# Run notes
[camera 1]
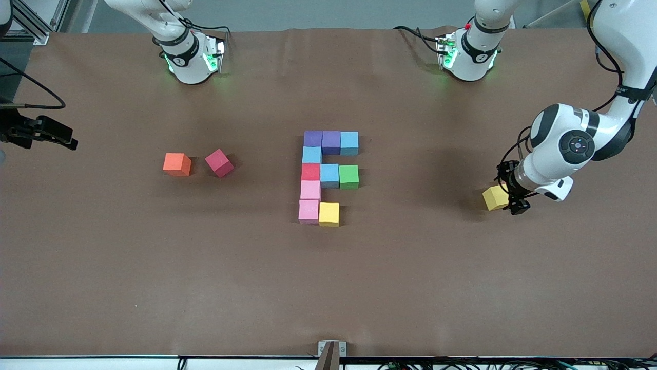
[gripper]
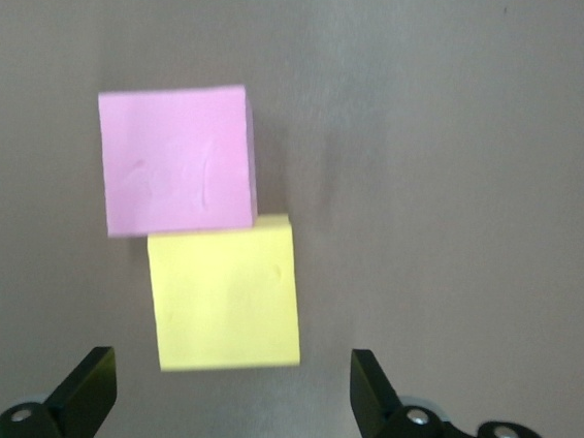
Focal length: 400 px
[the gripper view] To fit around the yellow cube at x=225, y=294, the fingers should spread 0.06 meters.
